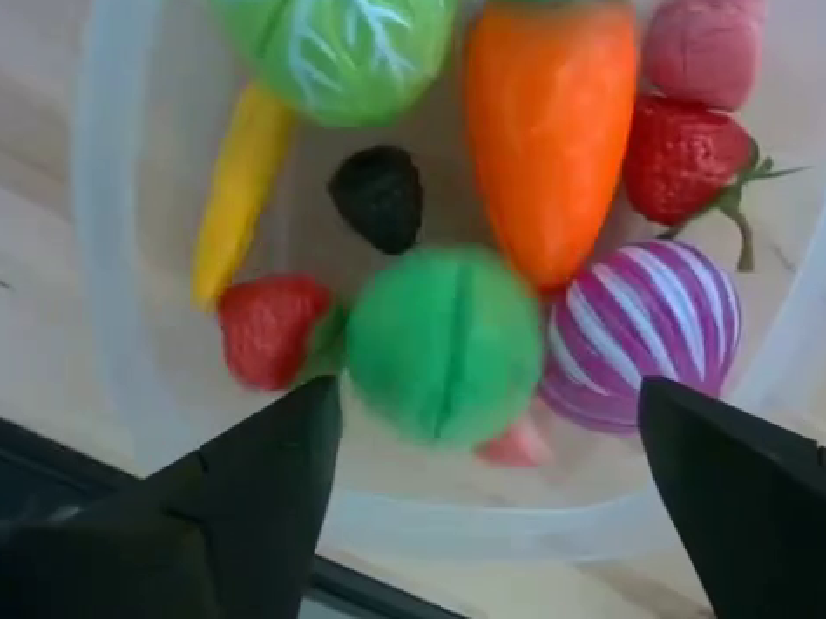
- the green ball width across: 4.7 centimeters
- d(the carrot at pixel (546,122), the cabbage at pixel (342,42)): 4.7 centimeters
